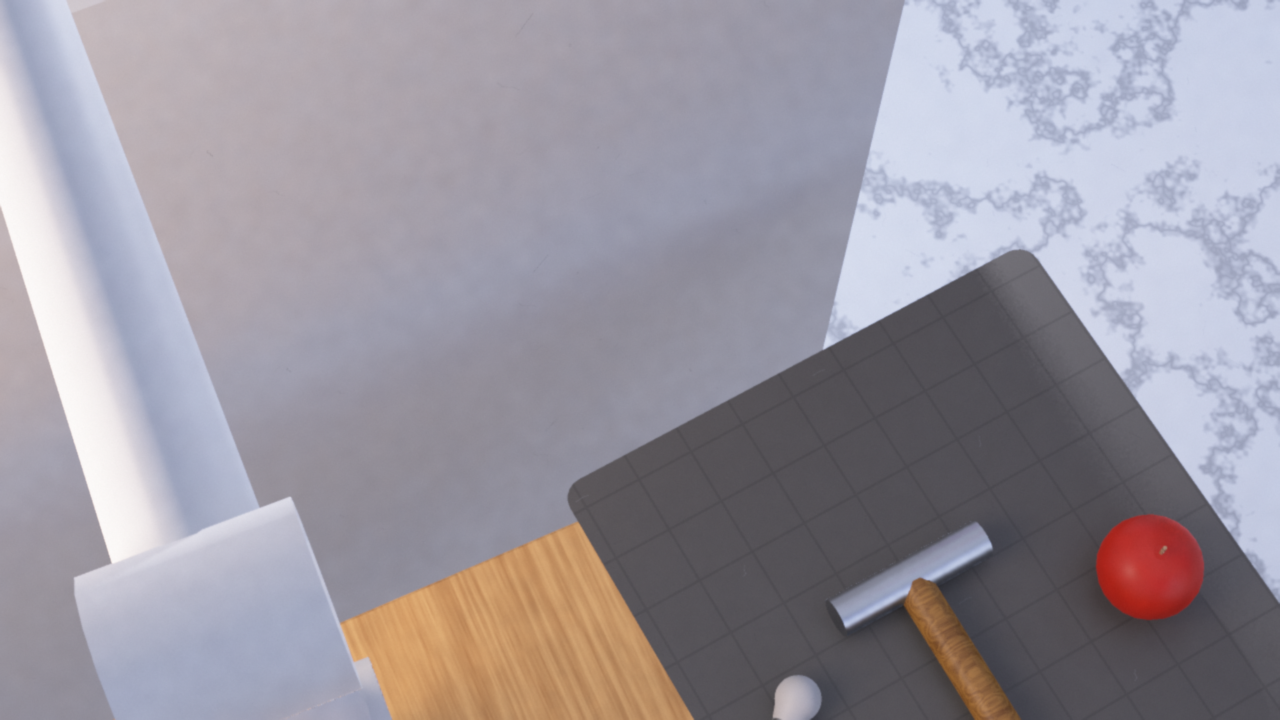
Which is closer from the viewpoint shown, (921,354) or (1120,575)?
(1120,575)

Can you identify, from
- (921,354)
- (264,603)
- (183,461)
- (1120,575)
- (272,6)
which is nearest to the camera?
(264,603)

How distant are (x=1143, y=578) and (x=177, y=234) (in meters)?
0.624

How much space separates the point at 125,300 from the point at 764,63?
2.563 ft

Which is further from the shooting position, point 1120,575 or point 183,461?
point 1120,575

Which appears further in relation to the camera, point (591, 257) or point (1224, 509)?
point (1224, 509)

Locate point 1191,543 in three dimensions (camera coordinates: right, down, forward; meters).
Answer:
(0.346, 0.115, 1.354)

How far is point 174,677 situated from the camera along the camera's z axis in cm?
56.7

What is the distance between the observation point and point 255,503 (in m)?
0.623

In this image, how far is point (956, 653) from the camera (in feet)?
4.443

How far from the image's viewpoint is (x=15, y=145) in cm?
71.6

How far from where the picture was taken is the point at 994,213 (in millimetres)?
2232

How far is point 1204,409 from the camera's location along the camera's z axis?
2151 mm

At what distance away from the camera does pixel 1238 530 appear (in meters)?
2.103

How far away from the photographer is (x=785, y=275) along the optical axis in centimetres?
172.9

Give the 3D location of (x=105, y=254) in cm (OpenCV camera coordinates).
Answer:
(-16.7, -3.3, 67.4)

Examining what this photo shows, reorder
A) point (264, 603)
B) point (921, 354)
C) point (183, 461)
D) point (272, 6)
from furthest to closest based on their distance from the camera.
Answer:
point (921, 354), point (272, 6), point (183, 461), point (264, 603)

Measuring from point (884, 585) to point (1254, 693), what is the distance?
246mm

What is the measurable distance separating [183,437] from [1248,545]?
1.652 meters

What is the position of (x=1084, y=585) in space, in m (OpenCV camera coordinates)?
(0.288, 0.146, 1.398)

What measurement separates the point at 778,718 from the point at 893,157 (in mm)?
1028

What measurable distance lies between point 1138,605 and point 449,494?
683 millimetres

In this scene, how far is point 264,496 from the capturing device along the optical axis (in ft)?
5.458
